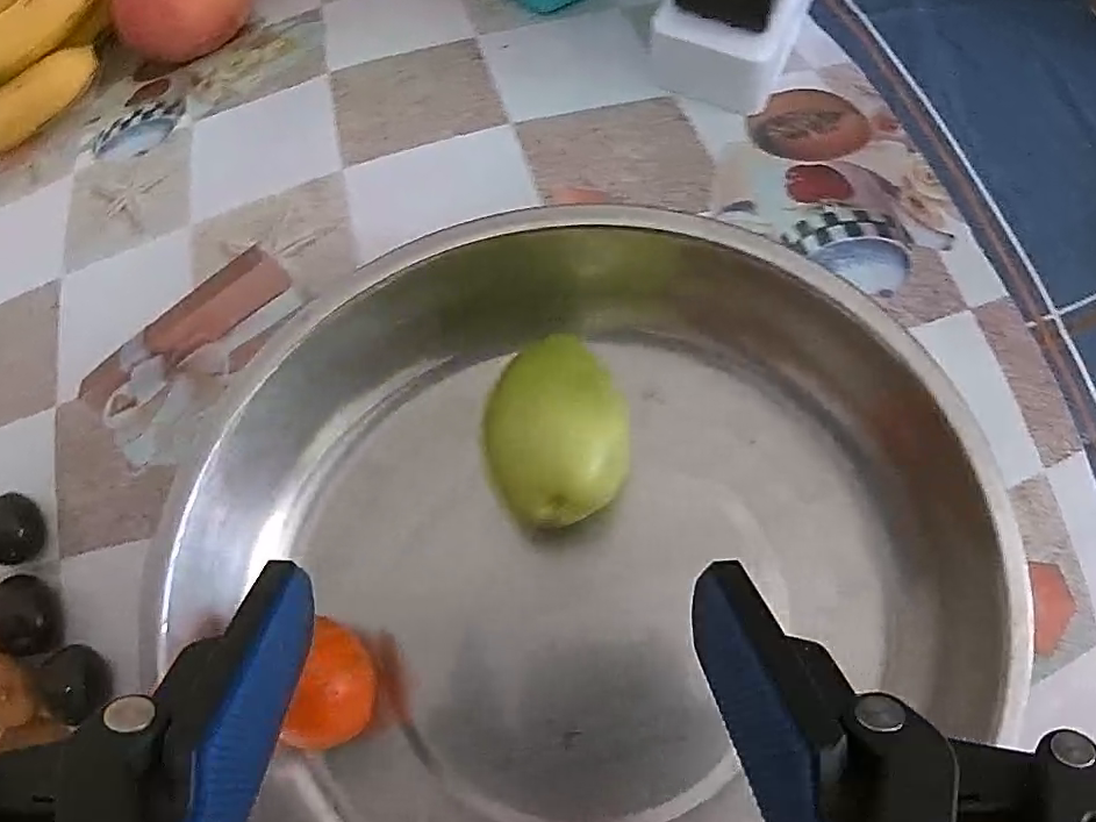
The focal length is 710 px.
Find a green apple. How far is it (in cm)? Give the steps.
Position in the image: (556, 422)
Opposite edges: (510, 360), (599, 509)
Size in the image = sqrt((599 - 510)^2 + (509 - 360)^2) = 174 px
Actual size ≈ 4.7 cm
Distance = focal length * actual size / size in the image = 710 * 4.7 / 174 = 19.2 cm
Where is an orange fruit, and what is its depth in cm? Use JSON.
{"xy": [336, 690], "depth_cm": 16.3}
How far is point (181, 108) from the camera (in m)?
0.290
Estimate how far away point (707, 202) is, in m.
0.233
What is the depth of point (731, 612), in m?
0.099
